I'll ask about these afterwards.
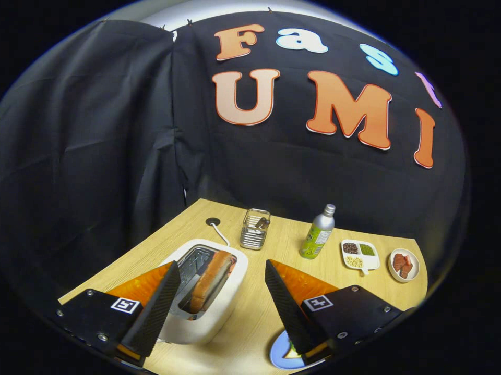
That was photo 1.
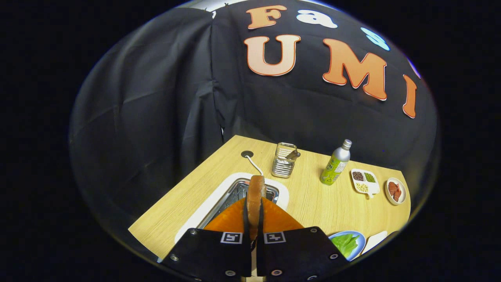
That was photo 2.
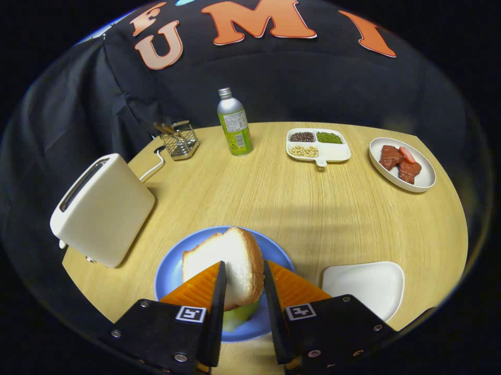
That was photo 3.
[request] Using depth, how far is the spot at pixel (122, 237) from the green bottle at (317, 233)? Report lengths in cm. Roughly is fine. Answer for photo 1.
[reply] That's roughly 84 cm.
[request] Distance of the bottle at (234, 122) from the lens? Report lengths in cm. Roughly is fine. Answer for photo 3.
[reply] Approximately 37 cm.
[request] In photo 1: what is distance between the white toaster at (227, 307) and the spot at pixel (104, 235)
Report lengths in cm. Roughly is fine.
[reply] That's roughly 72 cm.
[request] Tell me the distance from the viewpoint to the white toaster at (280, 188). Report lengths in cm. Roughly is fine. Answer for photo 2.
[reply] 21 cm, roughly.
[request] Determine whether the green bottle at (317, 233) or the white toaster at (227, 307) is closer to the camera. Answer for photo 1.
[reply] Going with the white toaster.
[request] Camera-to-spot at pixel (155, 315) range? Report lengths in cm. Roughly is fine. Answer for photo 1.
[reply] I'd say 6 cm.
